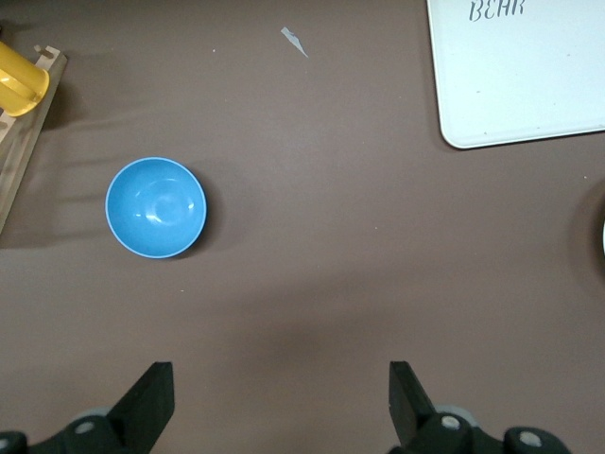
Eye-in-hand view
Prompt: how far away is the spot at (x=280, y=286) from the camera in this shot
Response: 54.4 centimeters

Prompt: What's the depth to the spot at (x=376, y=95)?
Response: 52.6 centimeters

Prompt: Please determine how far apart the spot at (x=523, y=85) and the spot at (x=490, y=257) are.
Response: 25.4 centimeters

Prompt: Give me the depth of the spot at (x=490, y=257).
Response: 54.3 centimeters

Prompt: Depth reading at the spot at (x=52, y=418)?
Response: 55.6 centimeters

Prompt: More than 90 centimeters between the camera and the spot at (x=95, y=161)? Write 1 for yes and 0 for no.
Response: 0

